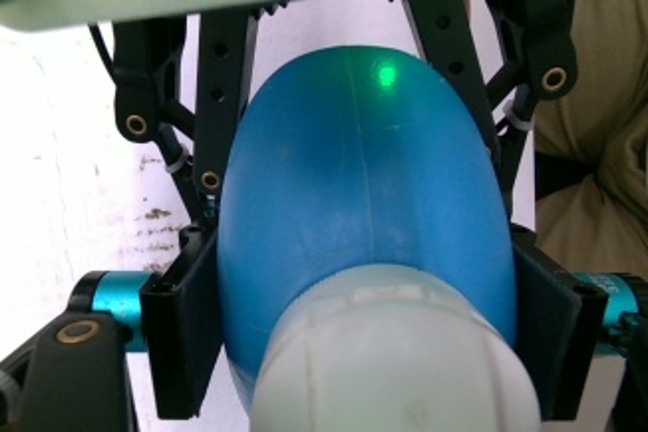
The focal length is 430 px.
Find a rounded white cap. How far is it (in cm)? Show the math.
Pixel: (394, 385)
Opposite edges: (261, 371), (525, 371)
Size in the image = 525 - 261 = 264 px
True size: about 3.5 cm
Distance = focal length * true size / size in the image = 430 * 3.5 / 264 = 5.7 cm
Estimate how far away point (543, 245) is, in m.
0.426
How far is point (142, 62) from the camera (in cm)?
10.5
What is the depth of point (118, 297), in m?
0.080
